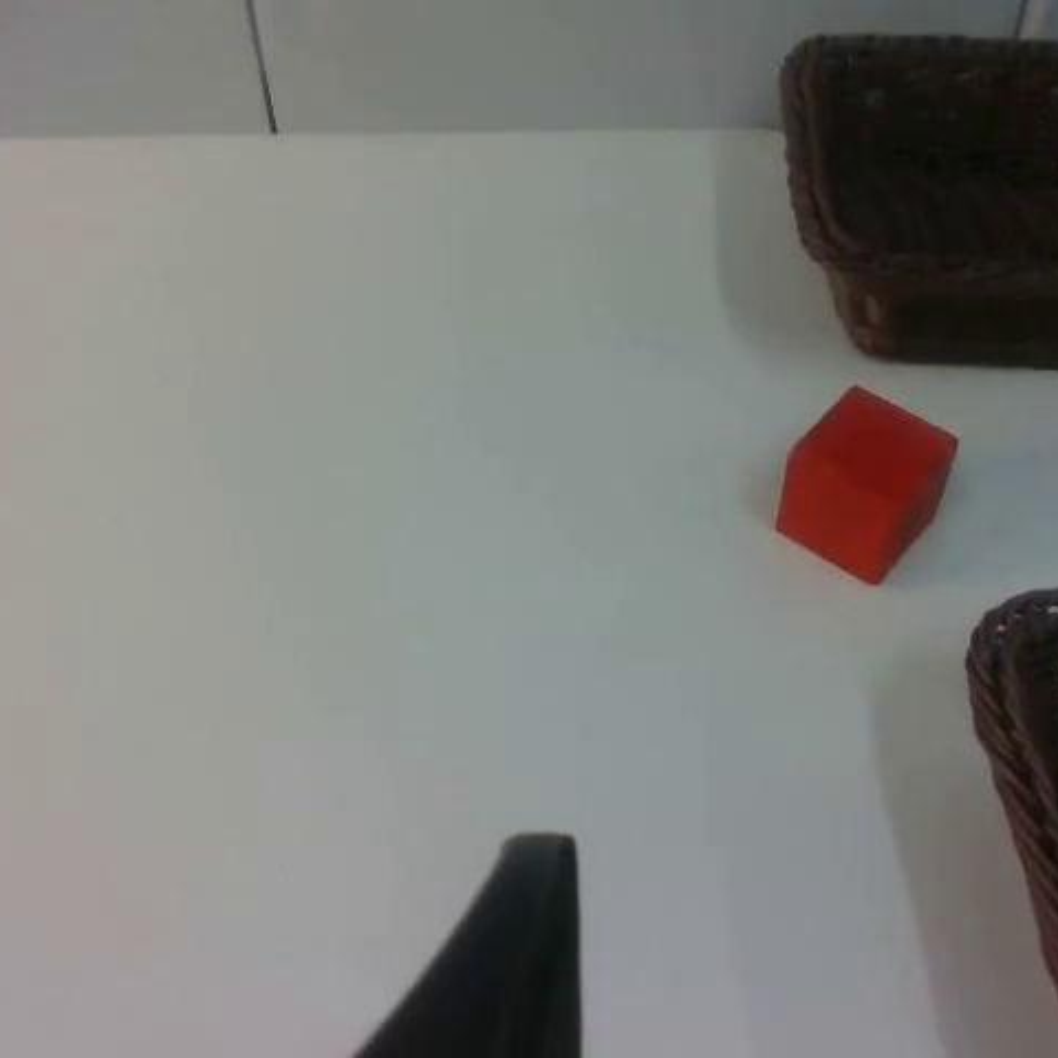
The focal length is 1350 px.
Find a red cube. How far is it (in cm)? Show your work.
Pixel: (869, 483)
Opposite edges: (823, 558), (900, 409)
Apparent size = sqrt((900 - 823)^2 + (558 - 409)^2) = 168 px
True size ≈ 6.6 cm
Depth = focal length * true size / apparent size = 1350 * 6.6 / 168 = 53.0 cm
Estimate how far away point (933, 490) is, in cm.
53.4
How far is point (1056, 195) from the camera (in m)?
0.695
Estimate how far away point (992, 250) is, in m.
0.662
